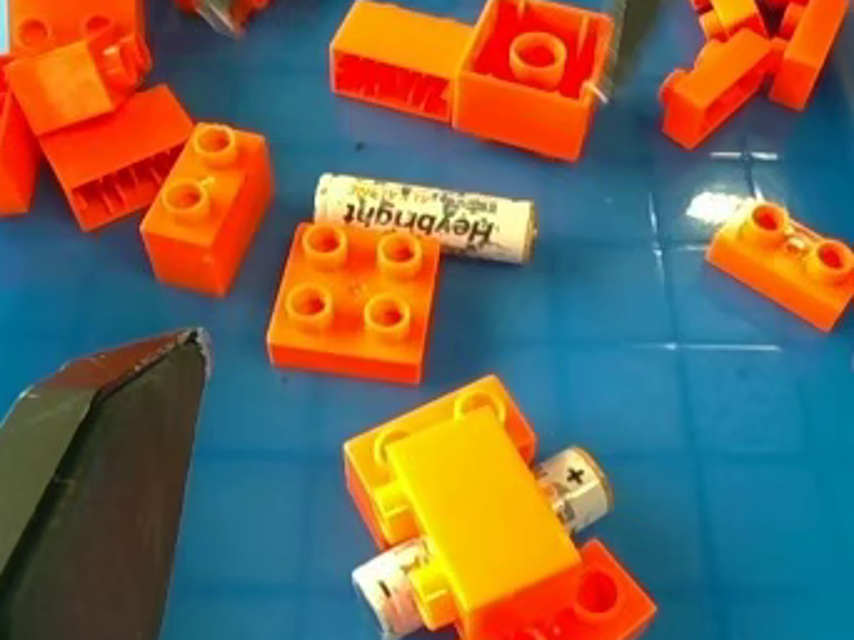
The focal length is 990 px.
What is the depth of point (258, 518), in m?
0.18
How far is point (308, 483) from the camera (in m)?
0.19
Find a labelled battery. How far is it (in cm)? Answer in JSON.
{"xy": [473, 226], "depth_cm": 20.7}
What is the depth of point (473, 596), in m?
0.14
